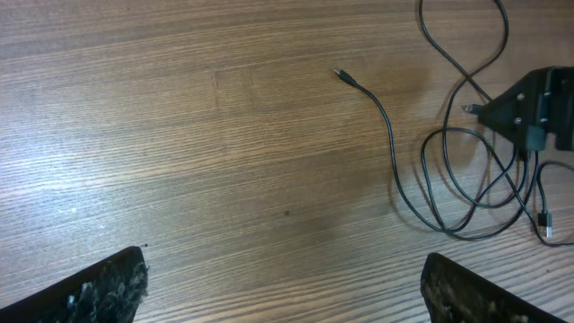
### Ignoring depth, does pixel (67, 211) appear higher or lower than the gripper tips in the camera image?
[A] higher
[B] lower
[A] higher

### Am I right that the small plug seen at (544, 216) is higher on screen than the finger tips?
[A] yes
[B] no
[A] yes

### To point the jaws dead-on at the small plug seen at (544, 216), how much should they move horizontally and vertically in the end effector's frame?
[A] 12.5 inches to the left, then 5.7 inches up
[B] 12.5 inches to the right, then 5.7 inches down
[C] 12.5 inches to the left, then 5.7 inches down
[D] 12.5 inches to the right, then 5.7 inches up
[B] 12.5 inches to the right, then 5.7 inches down

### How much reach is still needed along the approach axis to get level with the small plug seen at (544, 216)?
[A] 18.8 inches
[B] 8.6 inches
[B] 8.6 inches

